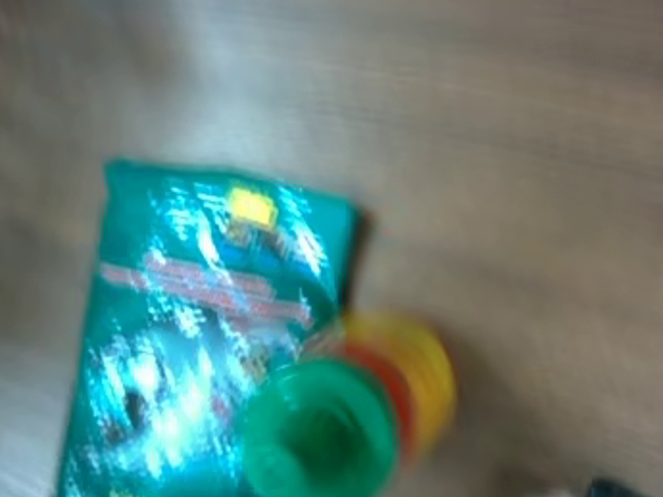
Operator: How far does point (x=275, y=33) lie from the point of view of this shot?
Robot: 0.329 metres
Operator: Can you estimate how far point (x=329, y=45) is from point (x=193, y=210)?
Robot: 0.109 metres
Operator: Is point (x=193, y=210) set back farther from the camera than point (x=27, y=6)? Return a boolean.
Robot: False
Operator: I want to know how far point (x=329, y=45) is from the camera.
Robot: 0.322 metres
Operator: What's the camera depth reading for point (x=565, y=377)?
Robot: 0.283 metres
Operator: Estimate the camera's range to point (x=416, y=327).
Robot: 0.298 metres
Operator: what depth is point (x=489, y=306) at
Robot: 0.293 metres
